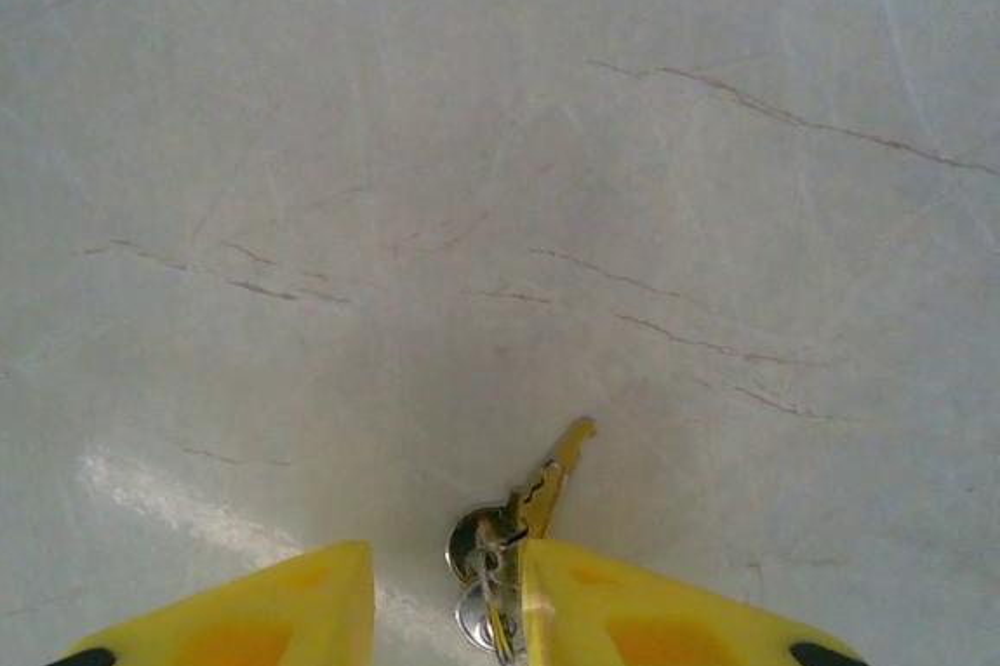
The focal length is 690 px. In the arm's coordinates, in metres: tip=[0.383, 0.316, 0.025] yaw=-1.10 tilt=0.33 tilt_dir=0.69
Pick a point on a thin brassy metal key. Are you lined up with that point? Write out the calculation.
Thin brassy metal key: at (560, 470)
Spot straight below the gripper: (450, 545)
Error right in the picture ≈ 0.016 m
Error up in the picture ≈ 0.012 m
Picture right, in the arm's axes = (cos(yaw), sin(yaw)) = (cos(-1.10), sin(-1.10)) = (0.454, -0.891)
Picture up, in the arm's axes = (-sin(yaw), cos(yaw)) = (0.891, 0.454)
Move = error right × picture right + error up × picture up = 0.016 × (0.454, -0.891) + 0.012 × (0.891, 0.454) = (0.018, -0.009) m
Goal = tip + move = (0.383, 0.316) + (0.018, -0.009) = (0.401, 0.307) m
Distance to move = √(0.018² + (-0.009)²) = 0.02012 m
Lined up (within 0.02 m)? 0.02012 ≥ 0.02, so no
